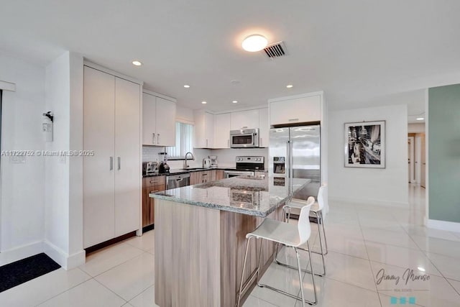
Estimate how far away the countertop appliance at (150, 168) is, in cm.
352.9
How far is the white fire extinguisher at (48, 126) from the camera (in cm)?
230.3
